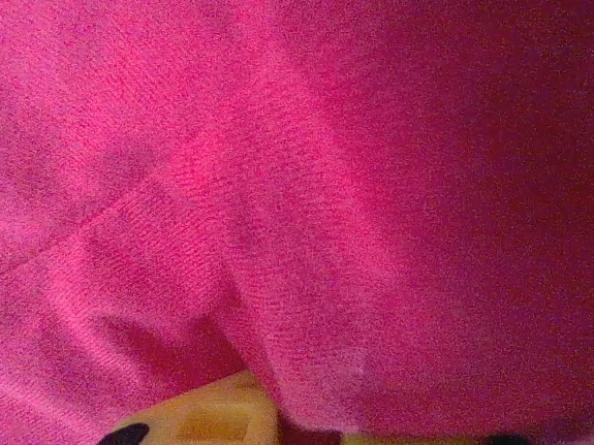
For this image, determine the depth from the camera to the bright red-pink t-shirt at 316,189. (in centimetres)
6.2 centimetres

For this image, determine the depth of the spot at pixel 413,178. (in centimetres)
5.8 centimetres

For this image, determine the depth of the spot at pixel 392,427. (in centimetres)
6.0 centimetres

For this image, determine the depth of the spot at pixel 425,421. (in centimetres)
6.0 centimetres

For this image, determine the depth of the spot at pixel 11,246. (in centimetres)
8.6 centimetres

